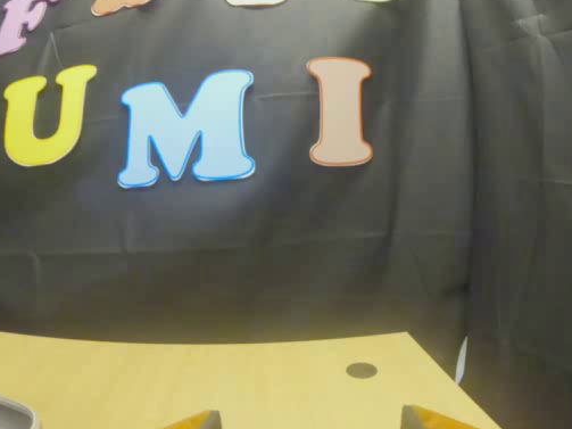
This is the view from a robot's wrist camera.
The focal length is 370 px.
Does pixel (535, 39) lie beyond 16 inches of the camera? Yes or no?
Yes
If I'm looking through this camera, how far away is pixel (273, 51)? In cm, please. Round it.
About 83 centimetres
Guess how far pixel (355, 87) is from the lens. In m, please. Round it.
About 0.83 metres
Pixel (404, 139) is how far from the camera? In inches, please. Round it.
About 33 inches
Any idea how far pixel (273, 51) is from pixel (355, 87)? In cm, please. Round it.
About 23 centimetres
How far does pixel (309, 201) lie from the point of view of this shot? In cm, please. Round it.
About 83 centimetres
